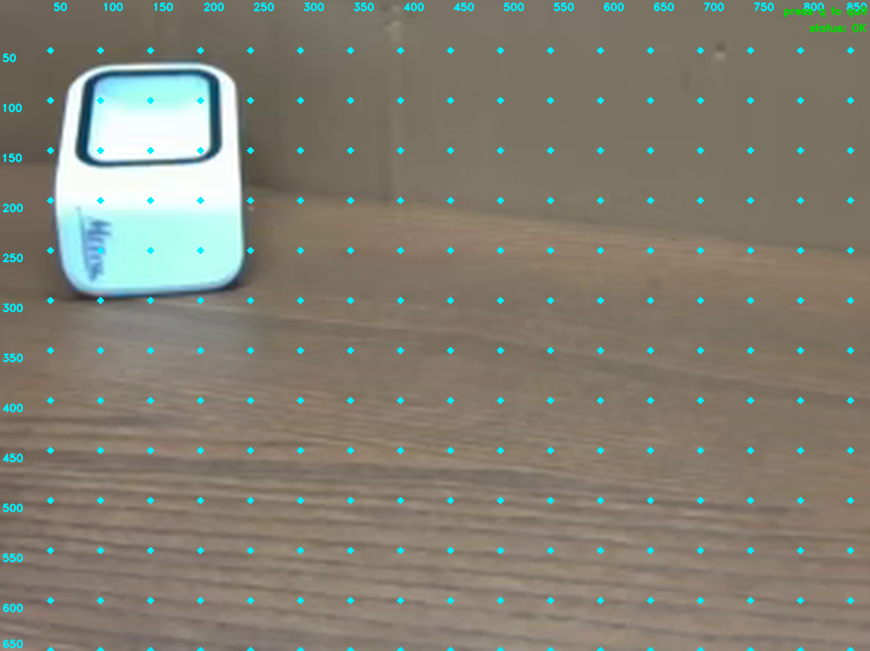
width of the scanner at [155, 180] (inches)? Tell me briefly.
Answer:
Edge to edge, the scanner at [155, 180] spans 3.6 inches.
